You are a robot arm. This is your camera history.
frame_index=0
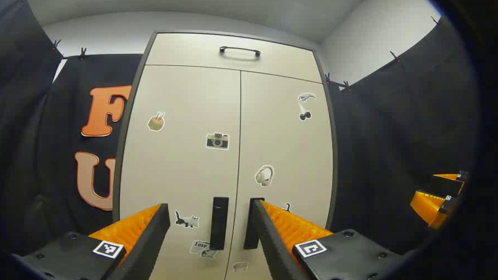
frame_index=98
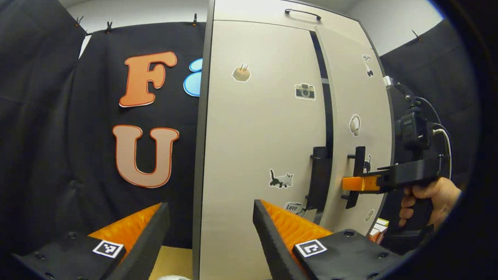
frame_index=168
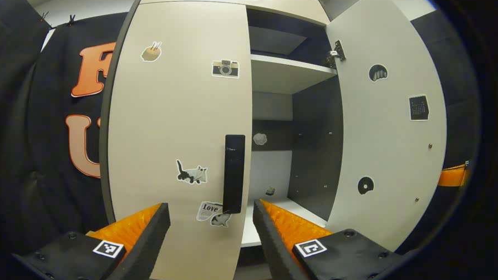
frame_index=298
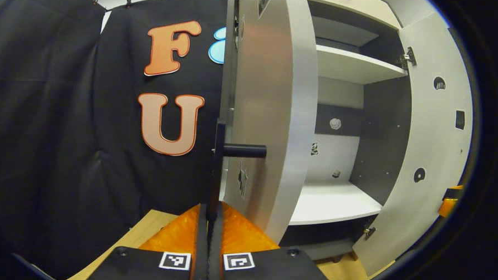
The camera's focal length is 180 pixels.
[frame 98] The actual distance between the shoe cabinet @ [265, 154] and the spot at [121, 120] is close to 672 millimeters.
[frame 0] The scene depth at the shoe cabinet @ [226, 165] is 363 millimeters.
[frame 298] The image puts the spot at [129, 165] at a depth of 766 millimeters.
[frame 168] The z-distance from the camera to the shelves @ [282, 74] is 421 millimeters.
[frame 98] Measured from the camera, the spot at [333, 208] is 312 millimeters away.
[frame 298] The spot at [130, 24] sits 588 millimeters from the camera.
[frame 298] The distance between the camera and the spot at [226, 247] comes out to 79 millimeters.
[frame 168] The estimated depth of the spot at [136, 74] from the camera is 238 millimeters.
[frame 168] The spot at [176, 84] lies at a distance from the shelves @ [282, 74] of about 278 millimeters.
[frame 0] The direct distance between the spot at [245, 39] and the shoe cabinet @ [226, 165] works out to 418 millimeters.
